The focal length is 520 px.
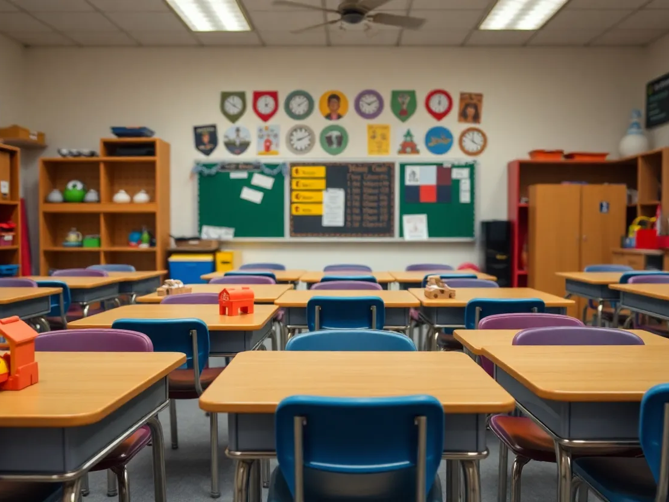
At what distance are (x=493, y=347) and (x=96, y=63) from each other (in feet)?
22.2

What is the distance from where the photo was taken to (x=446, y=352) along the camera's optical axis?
171cm

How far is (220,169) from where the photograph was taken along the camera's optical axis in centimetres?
669

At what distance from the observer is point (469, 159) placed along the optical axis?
6.62 meters

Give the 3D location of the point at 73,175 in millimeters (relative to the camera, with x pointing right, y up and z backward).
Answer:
(-3346, 972, -6674)

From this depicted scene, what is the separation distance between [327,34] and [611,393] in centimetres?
583

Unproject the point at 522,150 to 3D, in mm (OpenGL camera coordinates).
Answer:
(2412, 1291, -6671)

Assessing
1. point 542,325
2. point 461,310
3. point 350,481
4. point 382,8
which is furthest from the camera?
point 382,8

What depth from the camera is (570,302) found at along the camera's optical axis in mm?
3048

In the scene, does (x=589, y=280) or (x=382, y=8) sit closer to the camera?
(x=589, y=280)

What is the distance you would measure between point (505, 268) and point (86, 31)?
5.78m

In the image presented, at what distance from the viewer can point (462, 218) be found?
6657 mm

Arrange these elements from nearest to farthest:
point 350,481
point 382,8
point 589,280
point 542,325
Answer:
point 350,481, point 542,325, point 589,280, point 382,8

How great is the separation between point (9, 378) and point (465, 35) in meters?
6.25

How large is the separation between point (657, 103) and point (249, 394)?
22.3 feet

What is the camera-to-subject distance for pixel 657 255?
5232mm

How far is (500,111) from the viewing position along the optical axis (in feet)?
21.9

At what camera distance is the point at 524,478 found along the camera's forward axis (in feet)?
8.09

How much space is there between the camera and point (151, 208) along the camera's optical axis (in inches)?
246

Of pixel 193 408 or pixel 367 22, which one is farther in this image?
pixel 367 22

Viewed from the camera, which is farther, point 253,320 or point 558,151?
point 558,151

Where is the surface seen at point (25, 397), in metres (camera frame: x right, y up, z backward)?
(-0.74, -0.35, -1.25)

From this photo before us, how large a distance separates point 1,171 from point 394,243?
4542 millimetres
